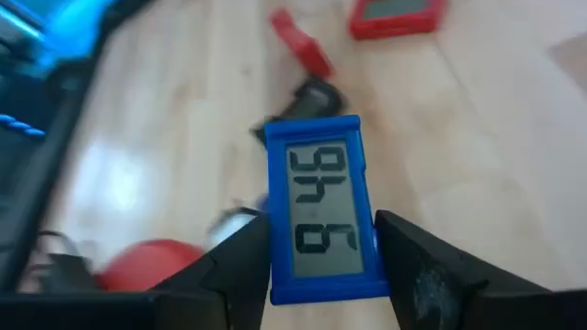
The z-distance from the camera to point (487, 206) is 14.5 cm.
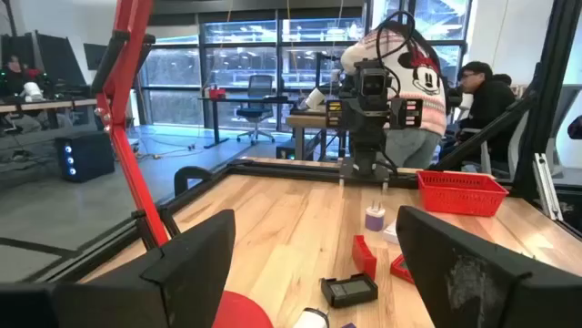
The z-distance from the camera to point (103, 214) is 246.2 cm.
